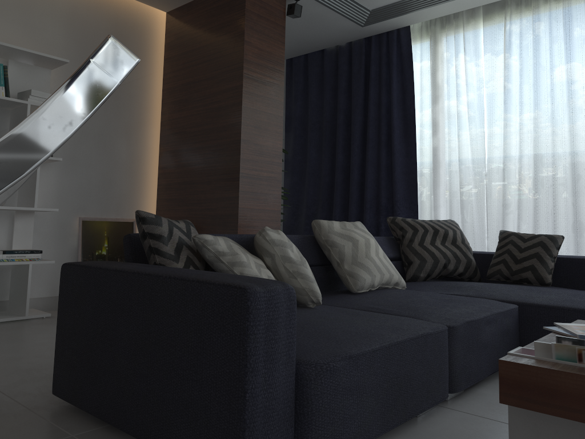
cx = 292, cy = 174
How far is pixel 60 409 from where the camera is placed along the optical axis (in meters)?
1.75

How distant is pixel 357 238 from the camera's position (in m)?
2.74

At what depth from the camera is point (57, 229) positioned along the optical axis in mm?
3832

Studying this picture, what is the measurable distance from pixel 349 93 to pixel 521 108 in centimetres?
171

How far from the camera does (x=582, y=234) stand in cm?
369

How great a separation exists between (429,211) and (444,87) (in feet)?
3.73

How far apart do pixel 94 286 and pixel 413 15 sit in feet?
12.3

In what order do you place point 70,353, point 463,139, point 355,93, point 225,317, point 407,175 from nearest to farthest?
point 225,317 < point 70,353 < point 463,139 < point 407,175 < point 355,93

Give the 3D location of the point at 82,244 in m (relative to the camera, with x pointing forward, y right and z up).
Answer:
(3.94, -1.64, -0.55)

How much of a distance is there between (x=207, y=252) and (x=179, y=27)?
3.04 metres

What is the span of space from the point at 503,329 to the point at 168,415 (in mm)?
1596

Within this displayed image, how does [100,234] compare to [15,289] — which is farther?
[100,234]

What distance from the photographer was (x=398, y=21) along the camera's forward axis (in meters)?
4.62

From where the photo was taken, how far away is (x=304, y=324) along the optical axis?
165 centimetres

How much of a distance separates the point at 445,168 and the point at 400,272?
1.47 meters

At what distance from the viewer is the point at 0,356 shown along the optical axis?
2425mm

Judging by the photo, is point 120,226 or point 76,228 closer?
point 76,228

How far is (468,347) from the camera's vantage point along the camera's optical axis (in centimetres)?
201

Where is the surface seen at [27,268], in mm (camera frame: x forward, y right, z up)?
(3380, -1774, -629)

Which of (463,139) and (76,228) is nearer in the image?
(76,228)

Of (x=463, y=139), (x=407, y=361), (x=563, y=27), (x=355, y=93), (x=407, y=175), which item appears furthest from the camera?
(x=355, y=93)

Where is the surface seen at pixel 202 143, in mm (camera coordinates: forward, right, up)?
(4011, -715, 244)

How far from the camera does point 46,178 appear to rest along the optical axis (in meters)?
3.79
